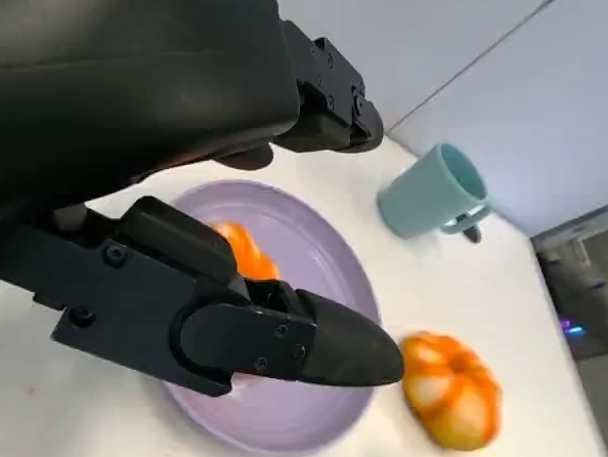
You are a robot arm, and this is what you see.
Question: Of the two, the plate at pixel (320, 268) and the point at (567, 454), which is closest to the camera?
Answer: The plate at pixel (320, 268) is in front.

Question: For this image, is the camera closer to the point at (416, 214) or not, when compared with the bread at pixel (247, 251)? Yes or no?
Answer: no

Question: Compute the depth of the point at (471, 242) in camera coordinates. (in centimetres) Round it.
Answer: Roughly 57 centimetres from the viewpoint.

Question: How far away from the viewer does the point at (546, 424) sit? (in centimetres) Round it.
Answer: About 46 centimetres from the camera.

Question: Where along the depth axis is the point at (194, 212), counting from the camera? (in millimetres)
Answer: Its depth is about 298 millimetres.

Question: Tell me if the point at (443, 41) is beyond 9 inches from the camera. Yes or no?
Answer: yes

